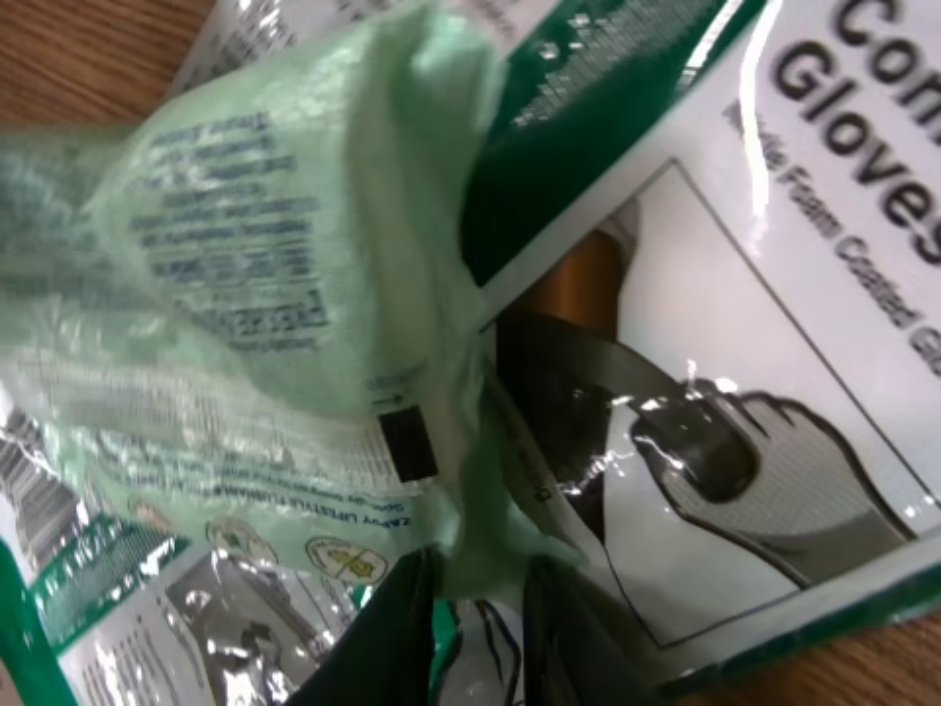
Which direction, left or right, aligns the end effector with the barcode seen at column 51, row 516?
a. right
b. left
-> b. left
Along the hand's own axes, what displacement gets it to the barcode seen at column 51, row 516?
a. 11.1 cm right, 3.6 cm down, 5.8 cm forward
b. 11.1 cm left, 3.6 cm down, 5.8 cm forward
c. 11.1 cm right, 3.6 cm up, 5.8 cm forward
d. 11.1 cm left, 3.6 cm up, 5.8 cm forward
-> b. 11.1 cm left, 3.6 cm down, 5.8 cm forward
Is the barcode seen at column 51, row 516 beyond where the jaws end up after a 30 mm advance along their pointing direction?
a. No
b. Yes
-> b. Yes
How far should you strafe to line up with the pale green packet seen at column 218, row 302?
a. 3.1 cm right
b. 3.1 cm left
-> b. 3.1 cm left
